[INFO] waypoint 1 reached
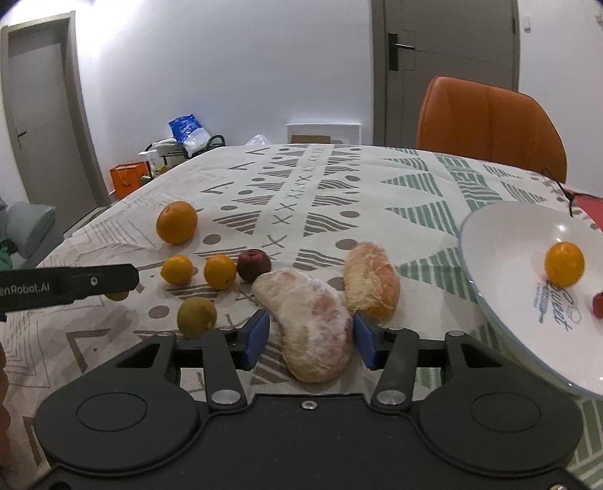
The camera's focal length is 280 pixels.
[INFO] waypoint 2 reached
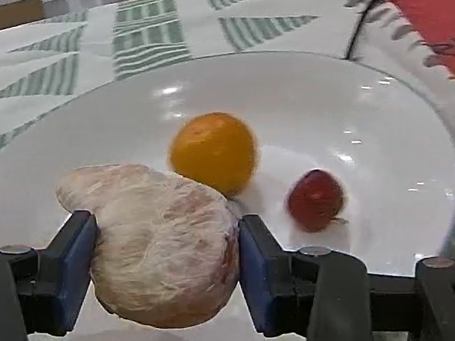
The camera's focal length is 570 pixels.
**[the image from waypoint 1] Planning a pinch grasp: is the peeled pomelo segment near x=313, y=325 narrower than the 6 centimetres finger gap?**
Yep.

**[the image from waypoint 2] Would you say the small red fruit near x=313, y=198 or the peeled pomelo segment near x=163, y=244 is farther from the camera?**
The small red fruit.

